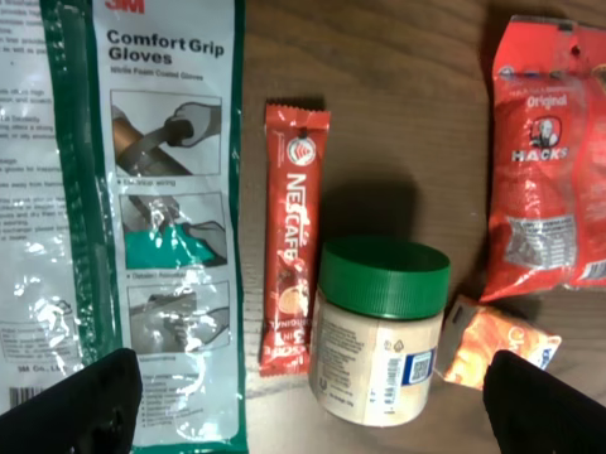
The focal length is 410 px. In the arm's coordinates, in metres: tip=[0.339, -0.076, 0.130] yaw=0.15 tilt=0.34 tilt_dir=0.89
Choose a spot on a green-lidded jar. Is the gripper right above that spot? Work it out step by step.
Green-lidded jar: at (384, 281)
Spot straight below the gripper: (244, 231)
Gap right in the picture ≈ 0.055 m
Gap up in the picture ≈ -0.010 m
Picture right, in the arm's axes = (cos(yaw), sin(yaw)) = (cos(0.15), sin(0.15)) = (0.989, 0.149)
Picture up, in the arm's axes = (-sin(yaw), cos(yaw)) = (-0.149, 0.989)
Move = gap right × picture right + gap up × picture up = 0.055 × (0.989, 0.149) + (-0.010) × (-0.149, 0.989) = (0.056, -0.002) m
Goal = tip + move = (0.339, -0.076) + (0.056, -0.002) = (0.395, -0.078) m
Distance to move = √(0.056² + (-0.002)²) = 0.056 m
Lined up (within 0.02 m)? 0.056 ≥ 0.02, so no
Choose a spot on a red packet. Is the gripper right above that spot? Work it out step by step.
Red packet: at (297, 126)
Spot straight below the gripper: (244, 231)
Gap right in the picture ≈ 0.027 m
Gap up in the picture ≈ 0.057 m
Picture right, in the arm's axes = (cos(yaw), sin(yaw)) = (cos(0.15), sin(0.15)) = (0.989, 0.149)
Picture up, in the arm's axes = (-sin(yaw), cos(yaw)) = (-0.149, 0.989)
Move = gap right × picture right + gap up × picture up = 0.027 × (0.989, 0.149) + 0.057 × (-0.149, 0.989) = (0.018, 0.060) m
Goal = tip + move = (0.339, -0.076) + (0.018, 0.060) = (0.357, -0.016) m
Distance to move = √(0.018² + 0.060²) = 0.063 m
Lined up (within 0.02 m)? 0.063 ≥ 0.02, so no
